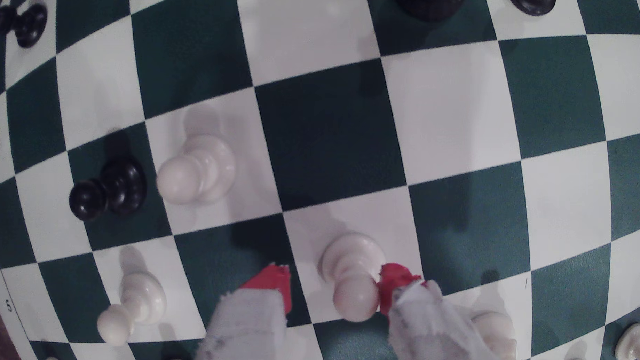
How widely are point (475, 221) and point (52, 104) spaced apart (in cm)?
15.3

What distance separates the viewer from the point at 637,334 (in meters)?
0.122

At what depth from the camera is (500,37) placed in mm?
114

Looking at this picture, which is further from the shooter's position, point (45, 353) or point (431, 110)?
point (45, 353)

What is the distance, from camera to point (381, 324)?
0.131 m

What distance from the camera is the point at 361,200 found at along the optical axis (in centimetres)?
12.5

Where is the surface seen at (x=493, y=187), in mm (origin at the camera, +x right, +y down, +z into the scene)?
(53, 2, 122)

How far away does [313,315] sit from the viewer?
13.1cm

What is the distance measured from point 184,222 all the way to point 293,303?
0.043 metres

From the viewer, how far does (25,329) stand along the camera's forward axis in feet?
0.470

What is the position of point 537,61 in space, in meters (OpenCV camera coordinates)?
(0.068, -0.038, 0.115)

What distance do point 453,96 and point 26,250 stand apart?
0.175 m

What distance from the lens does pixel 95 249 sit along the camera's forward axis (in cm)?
13.3

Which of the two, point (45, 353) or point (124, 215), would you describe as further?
point (45, 353)

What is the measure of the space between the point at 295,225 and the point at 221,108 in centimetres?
4.1

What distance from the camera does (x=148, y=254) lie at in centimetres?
13.1

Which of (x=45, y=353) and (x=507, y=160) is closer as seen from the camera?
(x=507, y=160)

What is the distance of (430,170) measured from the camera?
0.122m

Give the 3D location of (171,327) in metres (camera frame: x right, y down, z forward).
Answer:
(-0.053, 0.052, 0.135)

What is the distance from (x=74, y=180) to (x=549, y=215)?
0.164 meters

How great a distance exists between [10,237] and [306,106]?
0.143 m
